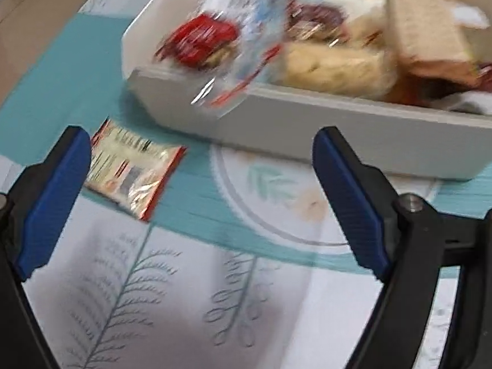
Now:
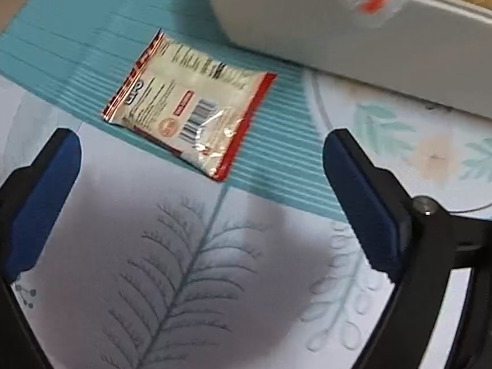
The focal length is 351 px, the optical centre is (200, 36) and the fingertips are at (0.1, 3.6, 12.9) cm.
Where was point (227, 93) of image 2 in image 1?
[151, 162]
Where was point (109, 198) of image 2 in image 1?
[71, 234]
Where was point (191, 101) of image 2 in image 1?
[126, 168]
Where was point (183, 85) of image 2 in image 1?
[121, 157]
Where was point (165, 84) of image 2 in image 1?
[109, 156]
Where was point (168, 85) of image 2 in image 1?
[111, 157]
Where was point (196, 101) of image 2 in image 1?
[130, 168]
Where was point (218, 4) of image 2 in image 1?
[143, 99]
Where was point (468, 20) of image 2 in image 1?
[301, 104]
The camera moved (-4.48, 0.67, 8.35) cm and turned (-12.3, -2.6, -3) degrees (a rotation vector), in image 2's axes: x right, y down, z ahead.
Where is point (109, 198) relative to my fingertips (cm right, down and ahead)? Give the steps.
Same point in image 1: (71, 234)
Lens distortion: too large to triangulate
Depth by eye ≈ 17.7 cm
Right of the camera ≈ -5.1 cm
Down from the camera ≈ 9.1 cm
Offset = (right, down, depth) - fingertips = (-5.1, 9.1, 17.7) - (0.1, 3.6, 12.9) = (-5.2, 5.5, 4.8) cm
If I closed now, would that point be between the fingertips? no
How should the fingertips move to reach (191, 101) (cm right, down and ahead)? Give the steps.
Same point in image 1: (126, 168)
Lens distortion: too large to triangulate
Depth by eye ≈ 19.4 cm
Right of the camera = (x - centre x) * depth / focal length = (191 - 200) * 19.4 / 351 = -0.5 cm
Down from the camera = (y - centre y) * depth / focal length = (101 - 36) * 19.4 / 351 = 3.6 cm
Offset = (right, down, depth) - fingertips = (-0.5, 3.6, 19.4) - (0.1, 3.6, 12.9) = (-0.6, 0.0, 6.5) cm
If I closed now, would that point be between the fingertips? no
